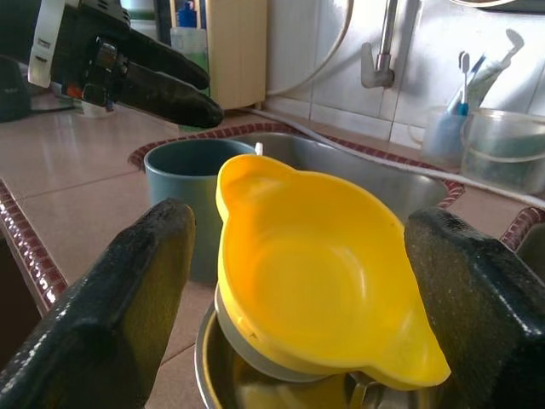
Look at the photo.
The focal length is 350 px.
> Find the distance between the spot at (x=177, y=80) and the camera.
214 millimetres
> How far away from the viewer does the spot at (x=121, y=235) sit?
73 millimetres
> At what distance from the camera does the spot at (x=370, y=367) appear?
141 millimetres
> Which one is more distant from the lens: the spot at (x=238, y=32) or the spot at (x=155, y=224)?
The spot at (x=238, y=32)
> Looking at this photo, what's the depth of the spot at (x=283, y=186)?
208 millimetres
